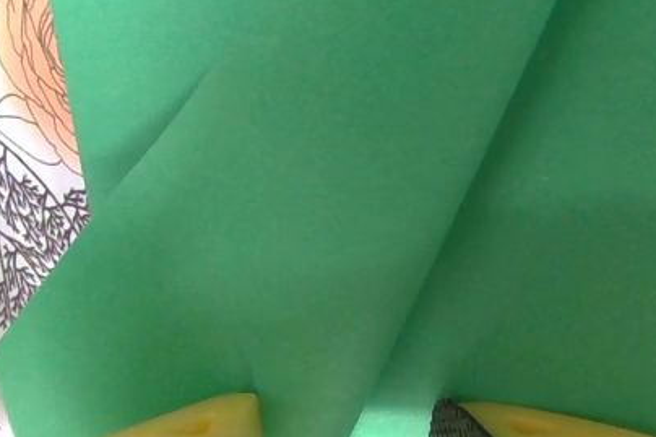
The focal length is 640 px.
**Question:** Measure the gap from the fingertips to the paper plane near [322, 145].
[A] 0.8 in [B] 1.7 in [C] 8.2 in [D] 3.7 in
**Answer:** [B]

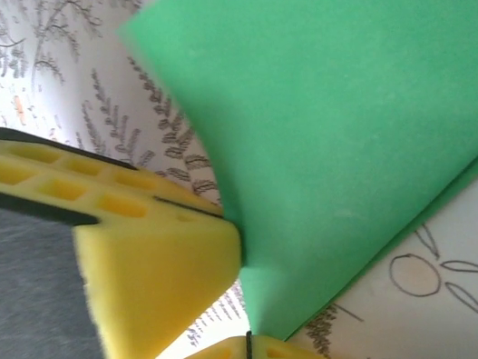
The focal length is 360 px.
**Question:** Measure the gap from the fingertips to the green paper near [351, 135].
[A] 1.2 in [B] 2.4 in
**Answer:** [B]

